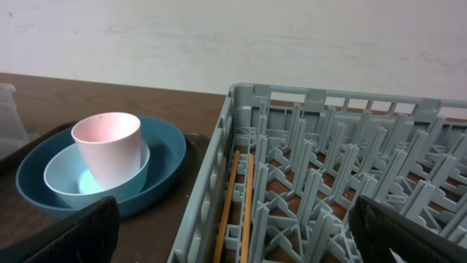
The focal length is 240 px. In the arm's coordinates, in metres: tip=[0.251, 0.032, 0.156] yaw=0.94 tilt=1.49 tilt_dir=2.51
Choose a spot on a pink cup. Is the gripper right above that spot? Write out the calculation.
Pink cup: pixel (106, 134)
Spot straight below the gripper: below the picture
Gap right in the picture: about -0.167 m
Gap up in the picture: about 0.204 m
Picture right, in the arm's axes = (cos(yaw), sin(yaw)) = (cos(0.94), sin(0.94)) = (0.590, 0.808)
Picture up, in the arm's axes = (-sin(yaw), cos(yaw)) = (-0.808, 0.590)
Move = gap right * picture right + gap up * picture up = -0.167 * (0.590, 0.808) + 0.204 * (-0.808, 0.590) = (-0.263, -0.015) m
Goal = tip + move = (0.251, 0.032) + (-0.263, -0.015) = (-0.012, 0.017) m
Distance to move = sqrt((-0.263)^2 + (-0.015)^2) = 0.263 m
Lined up (within 0.02 m)? 0.263 >= 0.02, so no
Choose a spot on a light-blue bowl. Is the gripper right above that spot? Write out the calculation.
Light-blue bowl: pixel (68, 179)
Spot straight below the gripper: below the picture
Gap right in the picture: about -0.211 m
Gap up in the picture: about 0.167 m
Picture right, in the arm's axes = (cos(yaw), sin(yaw)) = (cos(0.94), sin(0.94)) = (0.590, 0.808)
Picture up, in the arm's axes = (-sin(yaw), cos(yaw)) = (-0.808, 0.590)
Move = gap right * picture right + gap up * picture up = -0.211 * (0.590, 0.808) + 0.167 * (-0.808, 0.590) = (-0.259, -0.072) m
Goal = tip + move = (0.251, 0.032) + (-0.259, -0.072) = (-0.008, -0.040) m
Distance to move = sqrt((-0.259)^2 + (-0.072)^2) = 0.269 m
Lined up (within 0.02 m)? 0.269 >= 0.02, so no
